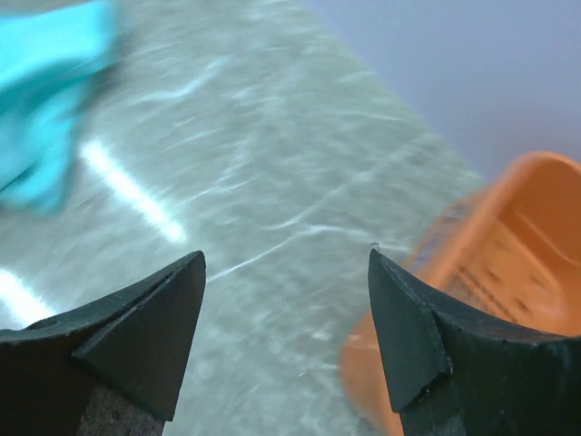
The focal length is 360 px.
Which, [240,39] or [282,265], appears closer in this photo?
[282,265]

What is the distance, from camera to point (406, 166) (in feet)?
1.828

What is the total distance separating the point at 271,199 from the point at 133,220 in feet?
0.578

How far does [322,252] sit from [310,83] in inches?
10.34

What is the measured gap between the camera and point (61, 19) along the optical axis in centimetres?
42.5

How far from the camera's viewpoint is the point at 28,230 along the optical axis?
40.6cm

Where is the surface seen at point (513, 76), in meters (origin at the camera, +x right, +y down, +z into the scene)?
(0.274, -0.177, 0.449)

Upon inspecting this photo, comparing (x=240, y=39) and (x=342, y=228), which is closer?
(x=342, y=228)

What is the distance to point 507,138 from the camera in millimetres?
514

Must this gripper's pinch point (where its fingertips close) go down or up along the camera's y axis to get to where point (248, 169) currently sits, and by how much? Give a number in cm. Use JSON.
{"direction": "up", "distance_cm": 8.3}

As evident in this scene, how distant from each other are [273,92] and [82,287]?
0.362 meters

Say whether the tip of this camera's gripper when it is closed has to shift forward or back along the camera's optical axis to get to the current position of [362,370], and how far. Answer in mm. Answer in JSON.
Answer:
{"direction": "forward", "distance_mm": 241}

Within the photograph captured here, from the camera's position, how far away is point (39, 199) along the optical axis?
0.400 meters

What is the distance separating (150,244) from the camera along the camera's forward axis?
0.435 m

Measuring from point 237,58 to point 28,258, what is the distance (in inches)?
14.88

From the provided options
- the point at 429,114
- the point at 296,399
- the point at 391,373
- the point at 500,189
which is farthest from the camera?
the point at 429,114

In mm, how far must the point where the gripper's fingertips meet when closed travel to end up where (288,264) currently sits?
326

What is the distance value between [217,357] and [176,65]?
1.299ft

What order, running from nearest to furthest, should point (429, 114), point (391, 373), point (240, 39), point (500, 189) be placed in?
point (391, 373), point (500, 189), point (240, 39), point (429, 114)

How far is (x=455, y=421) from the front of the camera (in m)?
0.071

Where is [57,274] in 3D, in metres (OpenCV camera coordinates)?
(-0.273, 0.067, 0.402)

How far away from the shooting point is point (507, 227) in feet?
1.766

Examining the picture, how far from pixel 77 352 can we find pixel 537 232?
0.594 metres

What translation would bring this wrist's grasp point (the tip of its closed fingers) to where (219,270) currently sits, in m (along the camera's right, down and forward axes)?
(-0.093, 0.049, 0.298)

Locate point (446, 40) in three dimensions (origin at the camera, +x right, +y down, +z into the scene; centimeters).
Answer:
(19.9, -23.5, 47.3)

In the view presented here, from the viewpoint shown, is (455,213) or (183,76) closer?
(455,213)

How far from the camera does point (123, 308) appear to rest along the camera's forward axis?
3.41 inches
